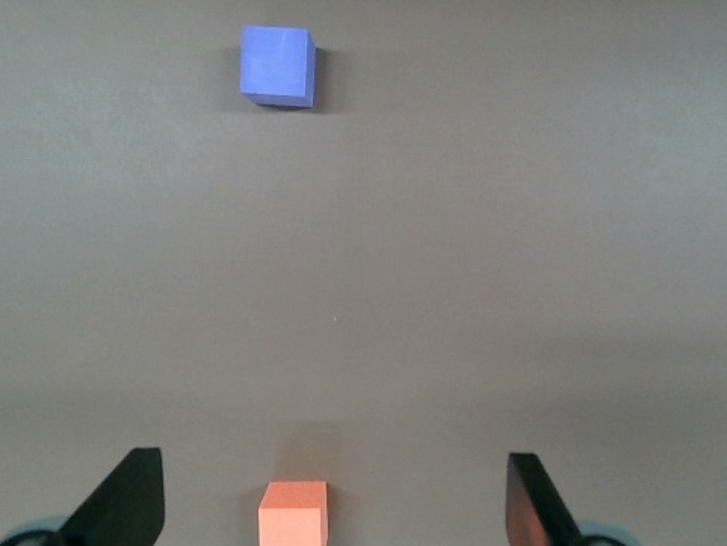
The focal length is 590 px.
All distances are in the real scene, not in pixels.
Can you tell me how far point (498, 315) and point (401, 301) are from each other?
10.1 cm

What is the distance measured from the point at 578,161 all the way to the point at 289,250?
308 millimetres

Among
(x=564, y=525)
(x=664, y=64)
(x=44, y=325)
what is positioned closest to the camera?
(x=564, y=525)

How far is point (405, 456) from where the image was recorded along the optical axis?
62.6 centimetres

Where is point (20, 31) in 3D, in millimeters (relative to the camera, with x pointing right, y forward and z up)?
(-345, 583, 243)

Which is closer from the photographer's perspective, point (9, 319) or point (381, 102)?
point (381, 102)

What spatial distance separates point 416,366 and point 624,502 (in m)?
0.270

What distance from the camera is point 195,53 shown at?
0.581m

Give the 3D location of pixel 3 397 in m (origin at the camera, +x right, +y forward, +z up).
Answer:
(-0.381, 0.630, -0.131)

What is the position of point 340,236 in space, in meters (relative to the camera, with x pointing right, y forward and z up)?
(-0.023, 0.599, 0.037)

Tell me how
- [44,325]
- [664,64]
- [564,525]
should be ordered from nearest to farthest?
[564,525]
[664,64]
[44,325]

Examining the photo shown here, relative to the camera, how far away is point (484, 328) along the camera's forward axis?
0.607 metres

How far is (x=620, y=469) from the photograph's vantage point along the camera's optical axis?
2.038 feet

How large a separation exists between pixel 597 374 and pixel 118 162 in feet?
1.775

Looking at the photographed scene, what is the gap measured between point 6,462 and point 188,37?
1.602ft

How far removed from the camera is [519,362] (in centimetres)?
61.0

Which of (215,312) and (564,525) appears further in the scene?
(215,312)

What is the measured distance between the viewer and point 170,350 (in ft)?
2.031

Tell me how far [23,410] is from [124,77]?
1.201 ft

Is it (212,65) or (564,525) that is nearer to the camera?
(564,525)

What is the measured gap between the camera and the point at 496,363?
0.611 m

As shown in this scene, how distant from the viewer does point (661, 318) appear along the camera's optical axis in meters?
0.600

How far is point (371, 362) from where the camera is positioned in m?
0.614
